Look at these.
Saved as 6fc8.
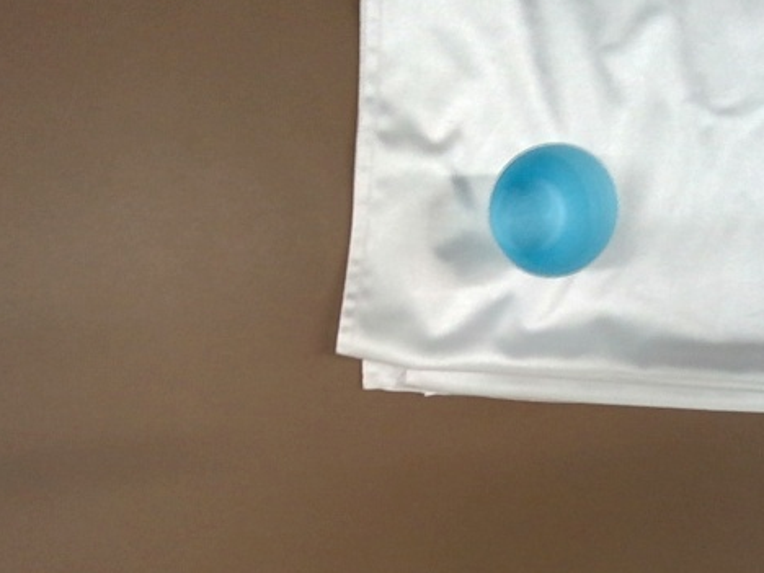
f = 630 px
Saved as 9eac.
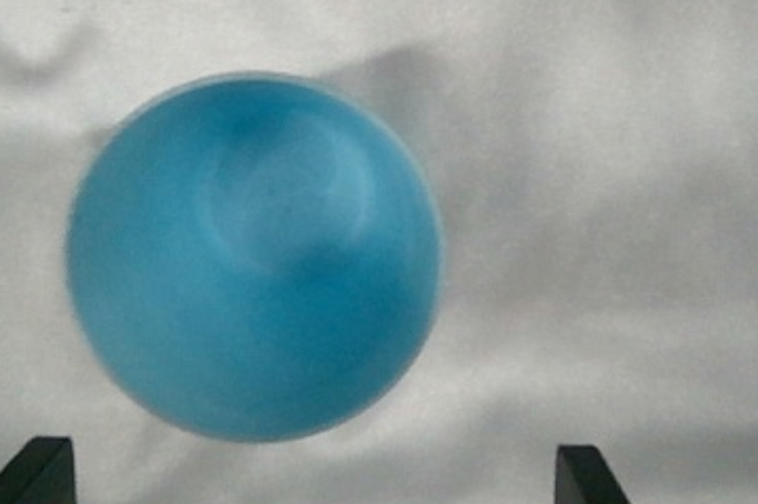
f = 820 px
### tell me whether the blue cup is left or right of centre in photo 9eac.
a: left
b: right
a

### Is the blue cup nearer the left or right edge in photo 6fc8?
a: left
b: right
b

